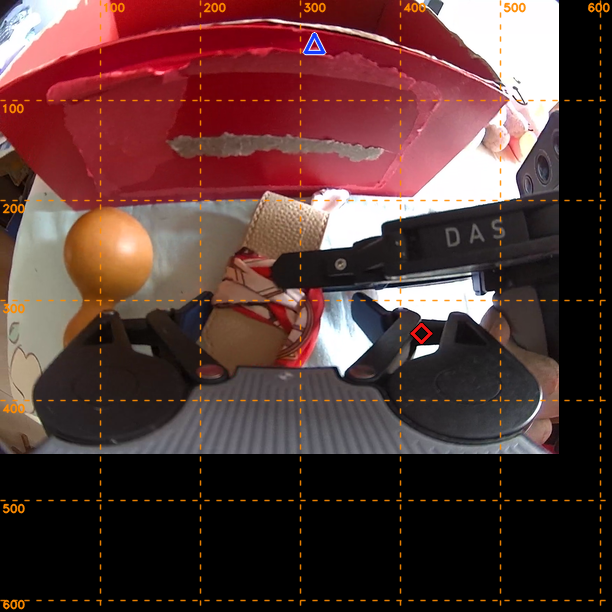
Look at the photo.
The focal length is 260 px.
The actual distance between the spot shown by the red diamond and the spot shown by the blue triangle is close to 0.12 m.
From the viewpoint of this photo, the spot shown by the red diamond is 0.09 m away.
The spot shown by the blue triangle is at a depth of 0.08 m.
